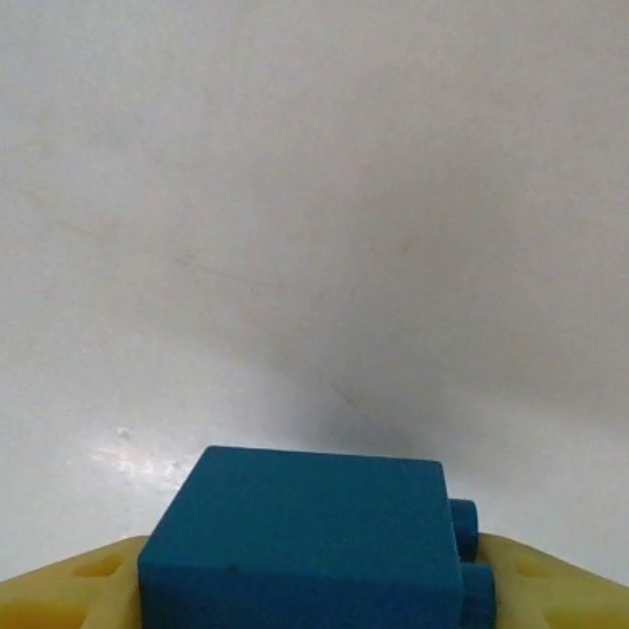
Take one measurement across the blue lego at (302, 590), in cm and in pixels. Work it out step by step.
Real span ≈ 4.3 cm
Opposite edges: (141, 590), (492, 590)
Apparent span = 492 - 141 = 351 px
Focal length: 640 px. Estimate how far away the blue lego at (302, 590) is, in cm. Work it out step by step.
Depth = focal length * real span / apparent span = 640 * 4.3 / 351 = 7.8 cm
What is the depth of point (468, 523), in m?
0.091
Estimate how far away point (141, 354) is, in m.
0.139
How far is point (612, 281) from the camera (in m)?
0.118
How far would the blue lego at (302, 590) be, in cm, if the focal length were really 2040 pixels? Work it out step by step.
Depth = focal length * real span / apparent span = 2040 * 4.3 / 351 = 25.0 cm
